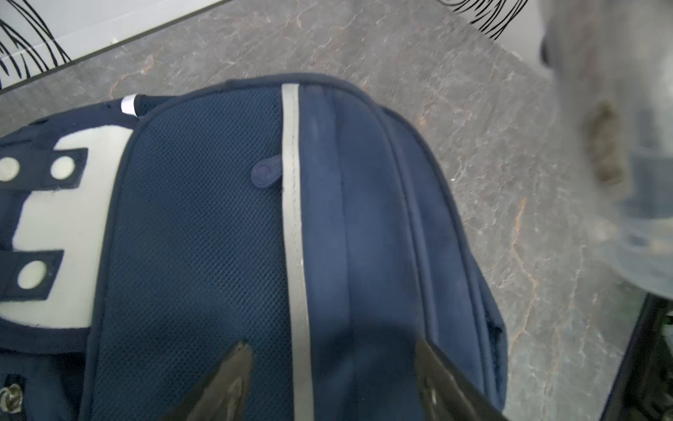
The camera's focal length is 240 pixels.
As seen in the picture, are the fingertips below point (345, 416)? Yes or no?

No.

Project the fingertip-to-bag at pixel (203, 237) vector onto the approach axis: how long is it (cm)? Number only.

4.6

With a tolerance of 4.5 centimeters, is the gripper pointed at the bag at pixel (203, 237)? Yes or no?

No.

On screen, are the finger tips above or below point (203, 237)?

Below.

